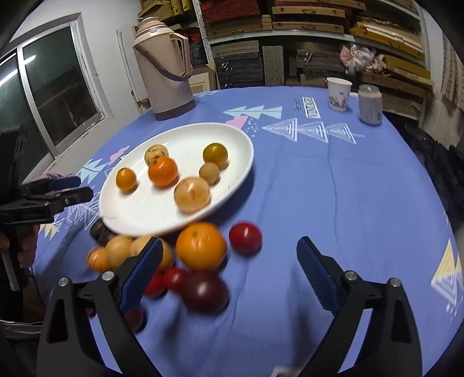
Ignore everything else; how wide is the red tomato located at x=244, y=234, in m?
0.031 m
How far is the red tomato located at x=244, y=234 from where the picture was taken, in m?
0.157 m
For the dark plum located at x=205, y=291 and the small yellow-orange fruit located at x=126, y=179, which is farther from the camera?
the small yellow-orange fruit
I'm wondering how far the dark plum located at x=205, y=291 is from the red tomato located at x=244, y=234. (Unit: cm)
6.2 cm
